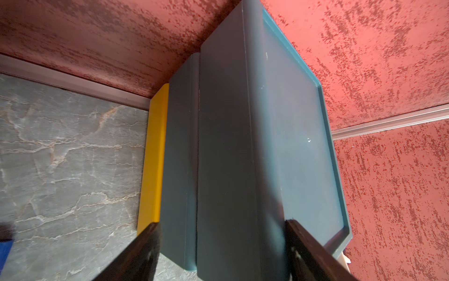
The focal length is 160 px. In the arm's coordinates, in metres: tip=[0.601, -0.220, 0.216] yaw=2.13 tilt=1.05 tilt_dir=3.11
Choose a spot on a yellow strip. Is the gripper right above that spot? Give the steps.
Yellow strip: at (155, 146)
Where the gripper would land: (128, 211)
Gap right in the picture ≈ 0.005 m
Gap up in the picture ≈ 0.080 m
Picture right, in the arm's axes = (cos(yaw), sin(yaw)) = (cos(2.13), sin(2.13)) = (-0.531, 0.848)
Picture up, in the arm's axes = (-sin(yaw), cos(yaw)) = (-0.848, -0.531)
Move = gap right · picture right + gap up · picture up = 0.005 · (-0.531, 0.848) + 0.080 · (-0.848, -0.531) = (-0.070, -0.038) m
Goal = tip + move = (0.601, -0.220) + (-0.070, -0.038) = (0.531, -0.258) m
Length of the move = √((-0.070)² + (-0.038)²) = 0.080 m
Lined up (within 0.02 m)? 0.080 ≥ 0.02, so no
